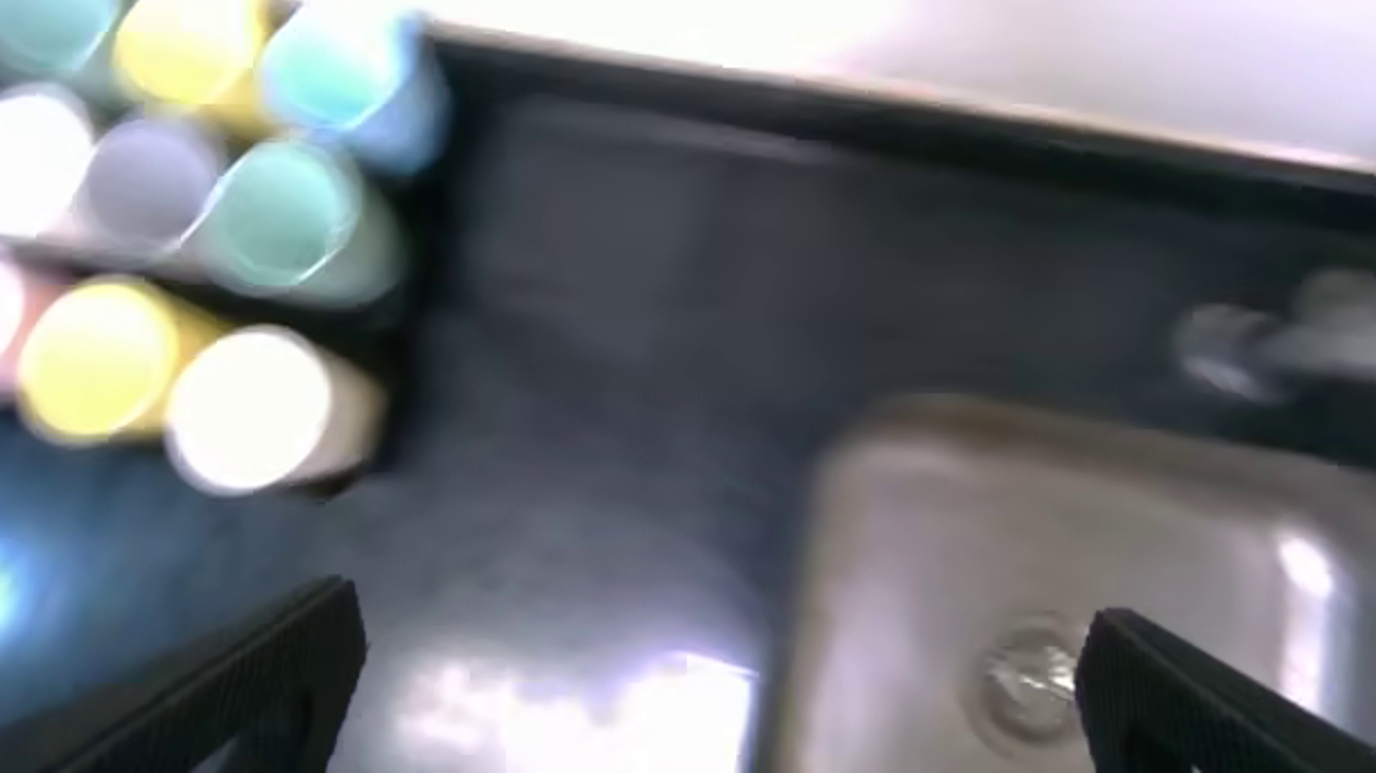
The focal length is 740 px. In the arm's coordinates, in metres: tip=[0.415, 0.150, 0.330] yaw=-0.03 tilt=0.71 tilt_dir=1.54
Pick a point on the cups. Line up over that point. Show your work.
Cups: pixel (260, 407)
Going straight down, the gripper lands at: (768, 487)
Gap right in the image ≈ -0.236 m
Gap up in the image ≈ 0.038 m
Image right, in the arm's axes = (cos(yaw), sin(yaw)) = (cos(-0.03), sin(-0.03)) = (1.000, -0.030)
Image up, in the arm's axes = (-sin(yaw), cos(yaw)) = (0.030, 1.000)
Move = gap right × image right + gap up × image up = -0.236 × (1.000, -0.030) + 0.038 × (0.030, 1.000) = (-0.235, 0.045) m
Goal = tip + move = (0.415, 0.150) + (-0.235, 0.045) = (0.180, 0.195) m
Length of the move = √((-0.235)² + 0.045²) = 0.239 m
Lined up before the move (within 0.02 m)? 0.239 ≥ 0.02, so no
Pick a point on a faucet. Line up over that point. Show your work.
Faucet: pixel (1311, 344)
Going straight down, the gripper lands at: (768, 487)
Gap right in the image ≈ 0.286 m
Gap up in the image ≈ 0.077 m
Image right, in the arm's axes = (cos(yaw), sin(yaw)) = (cos(-0.03), sin(-0.03)) = (1.000, -0.030)
Image up, in the arm's axes = (-sin(yaw), cos(yaw)) = (0.030, 1.000)
Move = gap right × image right + gap up × image up = 0.286 × (1.000, -0.030) + 0.077 × (0.030, 1.000) = (0.288, 0.068) m
Goal = tip + move = (0.415, 0.150) + (0.288, 0.068) = (0.703, 0.218) m
Length of the move = √(0.288² + 0.068²) = 0.296 m
Lined up before the move (within 0.02 m)? 0.296 ≥ 0.02, so no
